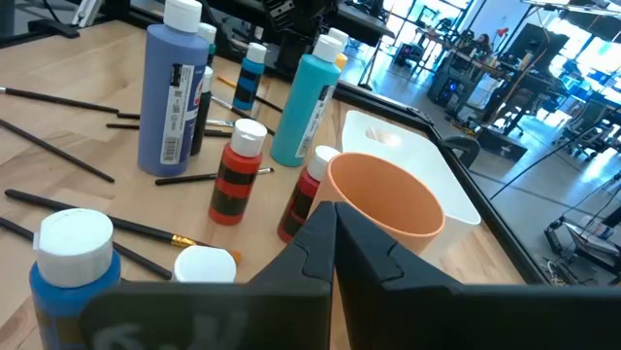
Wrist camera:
(1) If the image centre were the origin and the x-axis pointed left, would the purple-blue paint bottle @ 178,49's x value be positive or negative?
Solution: Positive
(2) If the white cap @ 72,243 were nudged toward the picture's centre line, which way would it travel, left or right?
Solution: Right
(3) If the arm must stay on the far side of the orange-brown cup from the purple-blue paint bottle @ 178,49, which side of the orange-brown cup should it be on, left or right?
Solution: Right
(4) Raising the minimum range of a depth filter until one of the orange-brown cup or the white cap @ 72,243 is dropped, which goes first?
Solution: The white cap
(5) Could a small leftward step, from the camera's view, help line the gripper up with the white cap @ 72,243?
Solution: Yes
(6) If the camera image is displayed rotated a half-turn, which side, right or left, would the red bottle @ 243,157 be on relative to the orange-brown cup?
Solution: Right
